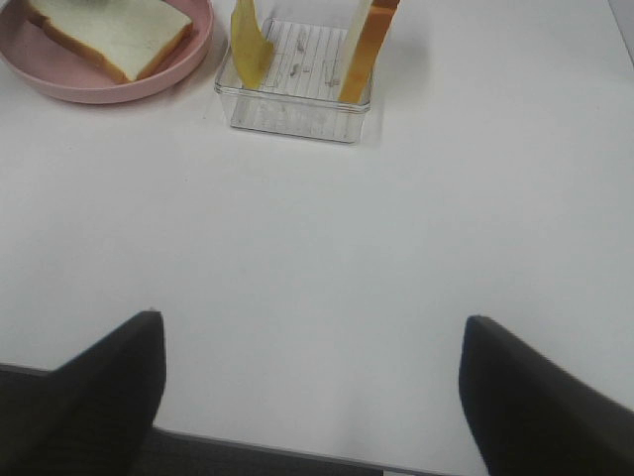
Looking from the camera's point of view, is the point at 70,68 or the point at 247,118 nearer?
the point at 247,118

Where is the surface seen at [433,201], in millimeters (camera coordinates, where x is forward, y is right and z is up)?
(412, 96, 16)

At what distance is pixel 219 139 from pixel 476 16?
0.332 meters

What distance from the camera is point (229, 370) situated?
0.326m

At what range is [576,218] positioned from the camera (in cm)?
40.8

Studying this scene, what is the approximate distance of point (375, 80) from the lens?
0.494 meters

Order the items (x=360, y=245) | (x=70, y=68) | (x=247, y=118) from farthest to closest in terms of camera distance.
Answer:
1. (x=70, y=68)
2. (x=247, y=118)
3. (x=360, y=245)

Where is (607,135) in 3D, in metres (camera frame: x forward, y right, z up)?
(0.464, 0.269, 0.079)

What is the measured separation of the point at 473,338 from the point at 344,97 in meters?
0.368

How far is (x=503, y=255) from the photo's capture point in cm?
38.5

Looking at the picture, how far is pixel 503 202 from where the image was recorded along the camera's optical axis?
1.360 ft

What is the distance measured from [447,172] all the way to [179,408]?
11.06 inches

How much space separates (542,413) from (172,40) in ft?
1.556

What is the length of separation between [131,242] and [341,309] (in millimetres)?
167

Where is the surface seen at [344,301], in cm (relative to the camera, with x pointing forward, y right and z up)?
(35.7, 1.9, -5.8)

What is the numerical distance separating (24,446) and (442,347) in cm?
30.9

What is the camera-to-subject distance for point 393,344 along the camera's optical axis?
1.117 feet

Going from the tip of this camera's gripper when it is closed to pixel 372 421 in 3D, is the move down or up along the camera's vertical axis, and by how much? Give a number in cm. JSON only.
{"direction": "down", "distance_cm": 9.5}

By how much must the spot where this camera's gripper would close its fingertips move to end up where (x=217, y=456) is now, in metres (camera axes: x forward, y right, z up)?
(0.179, -0.060, -0.110)

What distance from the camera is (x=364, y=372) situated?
329 mm

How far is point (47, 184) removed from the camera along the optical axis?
0.404 m

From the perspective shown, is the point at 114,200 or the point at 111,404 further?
the point at 114,200

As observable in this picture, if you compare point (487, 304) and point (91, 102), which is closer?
point (487, 304)

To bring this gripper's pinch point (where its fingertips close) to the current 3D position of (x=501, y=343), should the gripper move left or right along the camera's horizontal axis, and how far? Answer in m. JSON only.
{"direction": "right", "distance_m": 0.038}

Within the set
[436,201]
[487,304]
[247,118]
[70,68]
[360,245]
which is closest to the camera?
[487,304]

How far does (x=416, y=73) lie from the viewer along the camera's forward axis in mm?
502

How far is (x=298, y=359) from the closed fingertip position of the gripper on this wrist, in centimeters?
22.1
